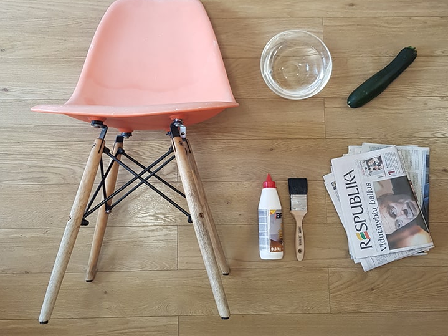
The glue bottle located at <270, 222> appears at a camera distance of 1.60 m.
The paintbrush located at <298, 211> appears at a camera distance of 1.64 m.
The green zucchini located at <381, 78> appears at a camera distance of 1.67 m.
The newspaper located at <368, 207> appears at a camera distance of 1.65 m.
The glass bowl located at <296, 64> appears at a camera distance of 1.69 m.
